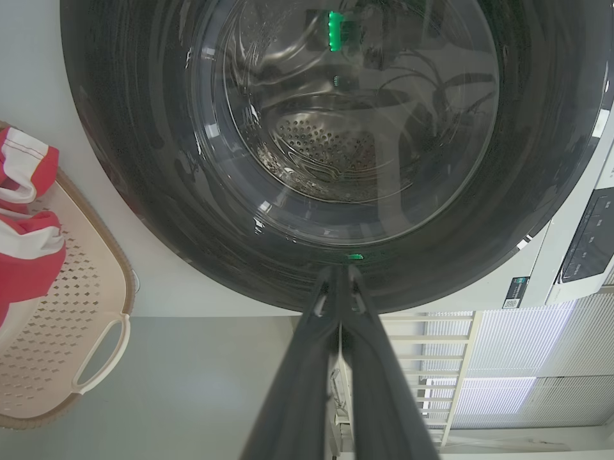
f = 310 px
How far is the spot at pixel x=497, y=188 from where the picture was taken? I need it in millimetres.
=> around 308 mm
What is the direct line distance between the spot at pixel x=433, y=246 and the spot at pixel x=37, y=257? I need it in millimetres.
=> around 399 mm
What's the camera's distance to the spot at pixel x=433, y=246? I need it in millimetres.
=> around 357 mm
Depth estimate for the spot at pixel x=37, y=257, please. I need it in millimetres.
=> around 306 mm
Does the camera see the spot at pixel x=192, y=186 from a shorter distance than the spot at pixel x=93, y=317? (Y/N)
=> Y
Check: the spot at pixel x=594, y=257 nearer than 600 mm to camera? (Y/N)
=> Y
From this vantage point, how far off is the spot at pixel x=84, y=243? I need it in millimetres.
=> around 439 mm
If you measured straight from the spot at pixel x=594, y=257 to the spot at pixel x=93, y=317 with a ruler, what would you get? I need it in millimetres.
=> around 676 mm
